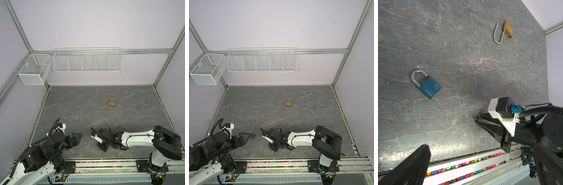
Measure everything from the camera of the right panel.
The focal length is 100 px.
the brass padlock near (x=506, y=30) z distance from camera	43.2 centimeters.
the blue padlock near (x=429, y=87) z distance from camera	24.3 centimeters.
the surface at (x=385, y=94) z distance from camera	21.3 centimeters.
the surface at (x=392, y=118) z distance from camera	21.5 centimeters.
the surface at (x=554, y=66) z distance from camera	70.0 centimeters.
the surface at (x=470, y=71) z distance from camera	32.6 centimeters.
